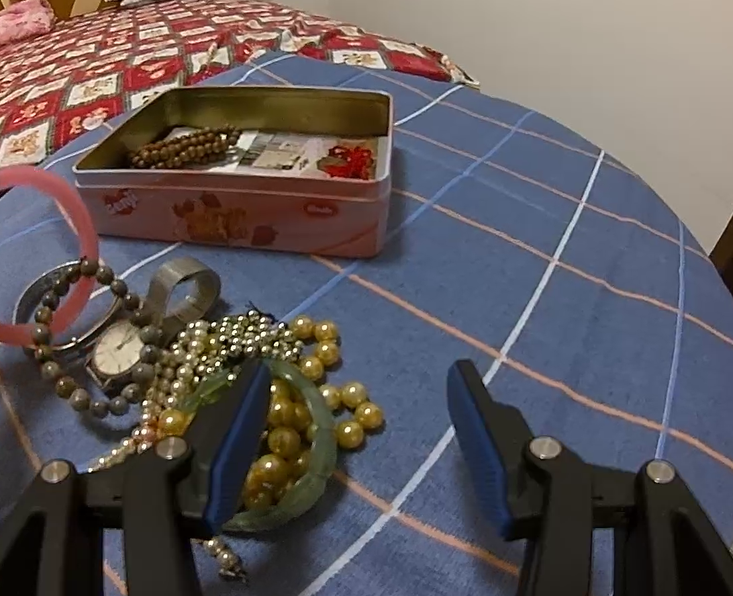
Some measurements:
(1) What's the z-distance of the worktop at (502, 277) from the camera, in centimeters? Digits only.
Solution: 22.7
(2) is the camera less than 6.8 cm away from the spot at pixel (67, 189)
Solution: Nope
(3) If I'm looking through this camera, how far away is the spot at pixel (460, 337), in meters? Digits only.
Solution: 0.197
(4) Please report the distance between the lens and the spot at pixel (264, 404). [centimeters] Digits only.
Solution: 10.7
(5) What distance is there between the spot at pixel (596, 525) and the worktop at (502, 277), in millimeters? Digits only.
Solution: 174
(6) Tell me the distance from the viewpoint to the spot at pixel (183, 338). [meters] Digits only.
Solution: 0.166
